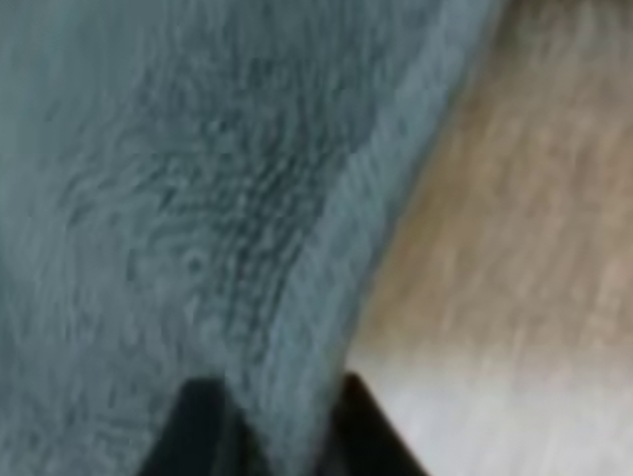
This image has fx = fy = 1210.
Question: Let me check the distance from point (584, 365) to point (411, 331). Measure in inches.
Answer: 1.2 inches.

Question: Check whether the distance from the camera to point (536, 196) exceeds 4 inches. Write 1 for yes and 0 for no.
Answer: 1

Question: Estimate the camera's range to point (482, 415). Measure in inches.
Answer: 8.3 inches.

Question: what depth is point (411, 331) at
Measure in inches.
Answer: 8.5 inches.

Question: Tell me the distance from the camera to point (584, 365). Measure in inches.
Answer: 7.8 inches.

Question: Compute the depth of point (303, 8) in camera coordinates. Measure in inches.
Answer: 8.8 inches.

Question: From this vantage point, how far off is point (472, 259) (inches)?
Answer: 8.1 inches.

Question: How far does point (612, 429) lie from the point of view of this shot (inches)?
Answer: 7.8 inches.

